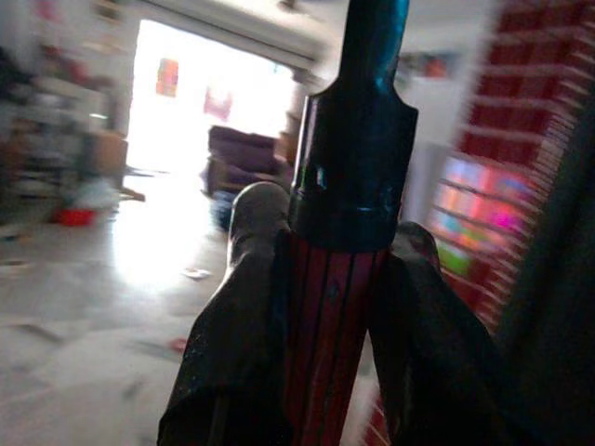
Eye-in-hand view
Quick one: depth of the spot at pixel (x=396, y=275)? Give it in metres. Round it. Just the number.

0.08

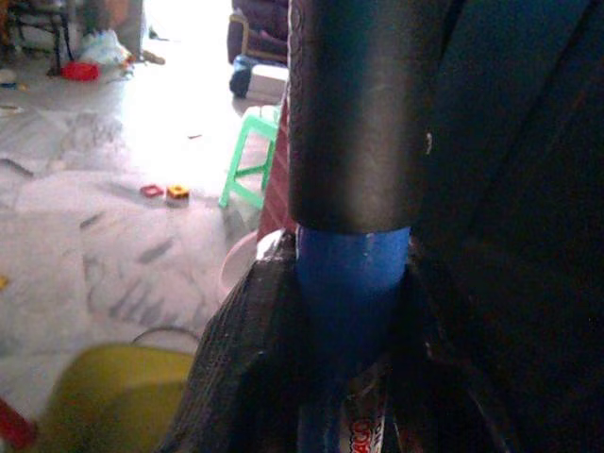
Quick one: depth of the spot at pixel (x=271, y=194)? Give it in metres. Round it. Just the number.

0.63

